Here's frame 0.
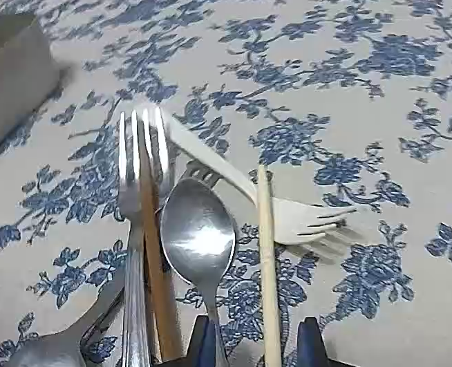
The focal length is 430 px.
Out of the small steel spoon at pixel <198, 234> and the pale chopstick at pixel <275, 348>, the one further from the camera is the small steel spoon.
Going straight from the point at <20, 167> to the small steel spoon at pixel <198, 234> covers 131 mm.
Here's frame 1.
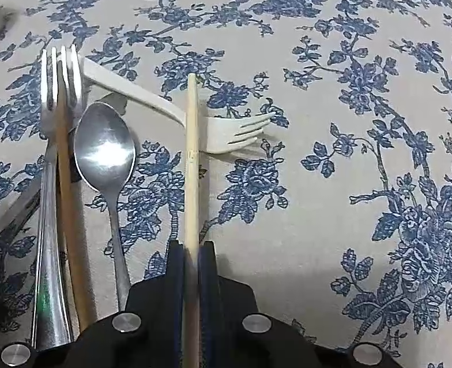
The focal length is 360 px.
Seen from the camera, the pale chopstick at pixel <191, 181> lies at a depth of 148 mm.
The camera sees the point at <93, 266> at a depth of 138 mm.
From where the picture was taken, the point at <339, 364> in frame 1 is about 75 mm away.
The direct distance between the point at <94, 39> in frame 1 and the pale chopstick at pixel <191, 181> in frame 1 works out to 143 mm.
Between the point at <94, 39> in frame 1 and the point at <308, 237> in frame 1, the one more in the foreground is the point at <308, 237> in frame 1.
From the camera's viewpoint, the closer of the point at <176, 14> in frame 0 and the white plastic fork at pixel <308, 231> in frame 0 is the white plastic fork at pixel <308, 231> in frame 0.
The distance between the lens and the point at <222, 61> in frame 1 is 208 mm.
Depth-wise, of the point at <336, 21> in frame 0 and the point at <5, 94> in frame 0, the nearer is the point at <5, 94> in frame 0.
